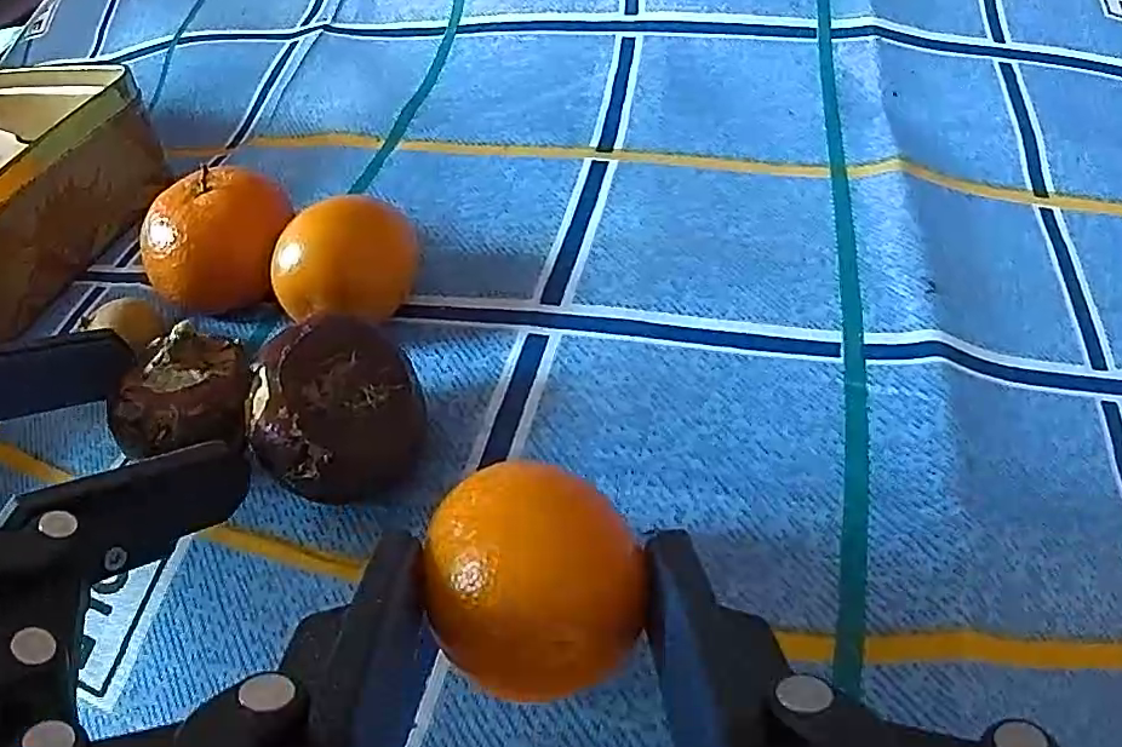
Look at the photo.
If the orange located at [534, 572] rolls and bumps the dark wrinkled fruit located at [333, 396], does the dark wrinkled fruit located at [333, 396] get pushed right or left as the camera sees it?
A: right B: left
B: left
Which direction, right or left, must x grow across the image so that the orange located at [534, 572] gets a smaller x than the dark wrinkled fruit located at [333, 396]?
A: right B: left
B: left
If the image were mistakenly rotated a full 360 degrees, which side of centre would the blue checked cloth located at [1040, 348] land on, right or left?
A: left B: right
B: right
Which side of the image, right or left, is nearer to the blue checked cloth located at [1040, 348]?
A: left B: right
B: right
